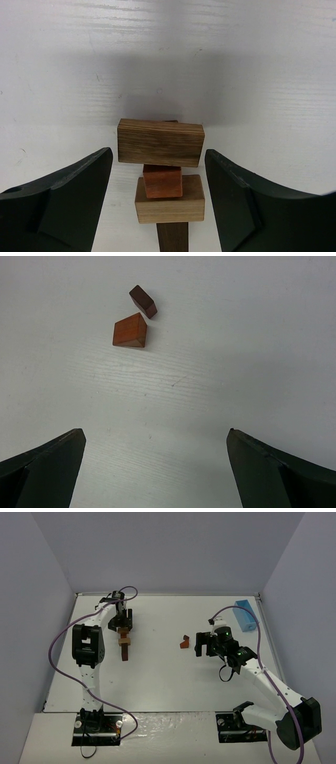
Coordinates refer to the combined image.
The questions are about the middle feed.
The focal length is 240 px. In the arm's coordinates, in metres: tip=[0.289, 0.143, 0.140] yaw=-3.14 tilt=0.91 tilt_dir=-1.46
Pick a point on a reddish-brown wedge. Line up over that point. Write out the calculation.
Reddish-brown wedge: pixel (130, 332)
Going straight down, the gripper lands at: (172, 423)
Error right in the picture ≈ -0.044 m
Error up in the picture ≈ 0.103 m
Picture right, in the arm's axes = (cos(yaw), sin(yaw)) = (cos(-3.14), sin(-3.14)) = (-1.000, -0.002)
Picture up, in the arm's axes = (-sin(yaw), cos(yaw)) = (0.002, -1.000)
Move = error right × picture right + error up × picture up = -0.044 × (-1.000, -0.002) + 0.103 × (0.002, -1.000) = (0.044, -0.103) m
Goal = tip + move = (0.289, 0.143) + (0.044, -0.103) = (0.333, 0.040) m
Length of the move = √(0.044² + (-0.103)²) = 0.112 m
Already lined up (within 0.02 m)? 0.112 ≥ 0.02, so no
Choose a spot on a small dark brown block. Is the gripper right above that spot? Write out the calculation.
Small dark brown block: pixel (143, 301)
Going straight down, the gripper lands at: (172, 423)
Error right in the picture ≈ -0.029 m
Error up in the picture ≈ 0.137 m
Picture right, in the arm's axes = (cos(yaw), sin(yaw)) = (cos(-3.14), sin(-3.14)) = (-1.000, -0.002)
Picture up, in the arm's axes = (-sin(yaw), cos(yaw)) = (0.002, -1.000)
Move = error right × picture right + error up × picture up = -0.029 × (-1.000, -0.002) + 0.137 × (0.002, -1.000) = (0.029, -0.137) m
Goal = tip + move = (0.289, 0.143) + (0.029, -0.137) = (0.318, 0.006) m
Length of the move = √(0.029² + (-0.137)²) = 0.140 m
Lined up (within 0.02 m)? 0.140 ≥ 0.02, so no
